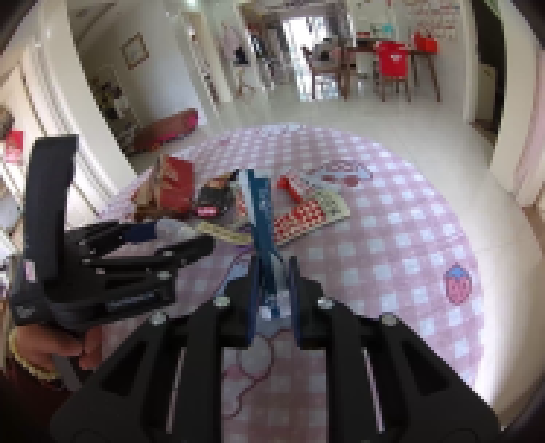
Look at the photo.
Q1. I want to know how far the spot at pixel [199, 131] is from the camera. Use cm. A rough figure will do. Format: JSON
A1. {"estimate_cm": 278}

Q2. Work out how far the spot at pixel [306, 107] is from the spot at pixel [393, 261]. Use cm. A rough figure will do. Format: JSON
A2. {"estimate_cm": 266}

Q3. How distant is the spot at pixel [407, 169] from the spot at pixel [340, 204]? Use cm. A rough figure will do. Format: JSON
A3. {"estimate_cm": 10}

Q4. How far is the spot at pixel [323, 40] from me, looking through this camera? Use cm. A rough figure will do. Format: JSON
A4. {"estimate_cm": 396}

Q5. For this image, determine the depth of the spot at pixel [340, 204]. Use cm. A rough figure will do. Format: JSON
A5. {"estimate_cm": 18}

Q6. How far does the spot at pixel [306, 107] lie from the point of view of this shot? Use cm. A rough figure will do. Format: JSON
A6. {"estimate_cm": 242}

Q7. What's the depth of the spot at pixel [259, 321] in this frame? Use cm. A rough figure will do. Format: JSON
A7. {"estimate_cm": 13}

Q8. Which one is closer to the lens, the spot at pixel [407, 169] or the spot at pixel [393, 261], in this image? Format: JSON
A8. {"estimate": "spot at pixel [393, 261]"}

